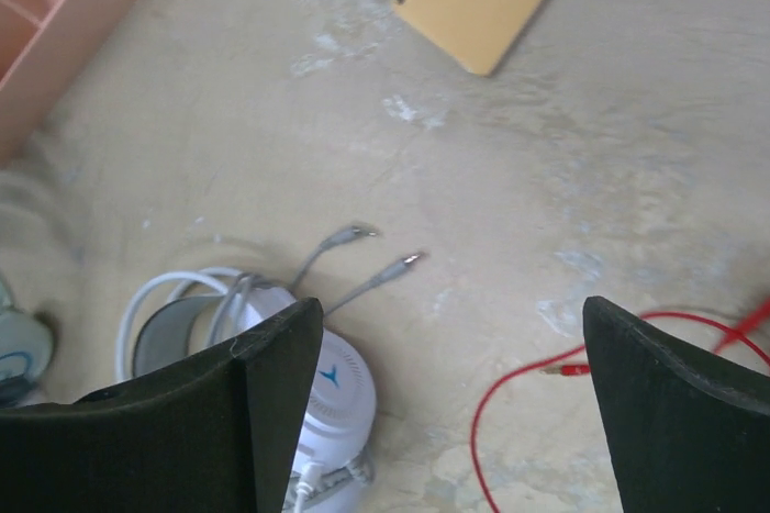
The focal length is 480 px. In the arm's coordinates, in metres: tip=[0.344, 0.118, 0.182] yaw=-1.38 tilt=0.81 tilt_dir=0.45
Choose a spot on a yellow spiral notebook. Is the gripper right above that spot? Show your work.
Yellow spiral notebook: at (469, 18)
Where the gripper would land: (523, 249)
Gap right in the picture ≈ -0.034 m
Gap up in the picture ≈ 0.145 m
Picture right, in the arm's axes = (cos(yaw), sin(yaw)) = (cos(-1.38), sin(-1.38)) = (0.190, -0.982)
Picture up, in the arm's axes = (-sin(yaw), cos(yaw)) = (0.982, 0.190)
Move = gap right × picture right + gap up × picture up = -0.034 × (0.190, -0.982) + 0.145 × (0.982, 0.190) = (0.136, 0.061) m
Goal = tip + move = (0.344, 0.118) + (0.136, 0.061) = (0.480, 0.179) m
Distance to move = √(0.136² + 0.061²) = 0.149 m
Lined up (within 0.02 m)? 0.149 ≥ 0.02, so no
